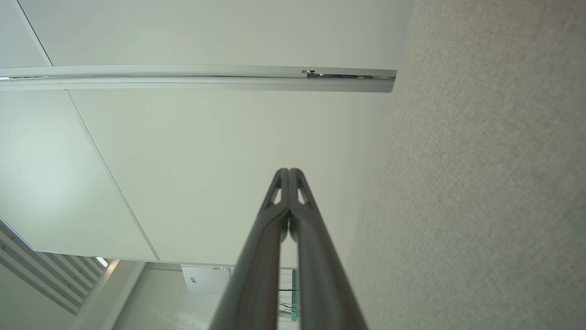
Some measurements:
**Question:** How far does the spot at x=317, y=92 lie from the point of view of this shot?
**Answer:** 65.5 cm

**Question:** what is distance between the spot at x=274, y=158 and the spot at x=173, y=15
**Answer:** 49.6 cm

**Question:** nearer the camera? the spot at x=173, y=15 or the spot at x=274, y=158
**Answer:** The spot at x=173, y=15

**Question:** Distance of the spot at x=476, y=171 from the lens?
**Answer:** 16.8 cm

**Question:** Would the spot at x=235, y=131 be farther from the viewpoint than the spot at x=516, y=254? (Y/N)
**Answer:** Y

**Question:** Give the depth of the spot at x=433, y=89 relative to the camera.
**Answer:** 23.1 cm

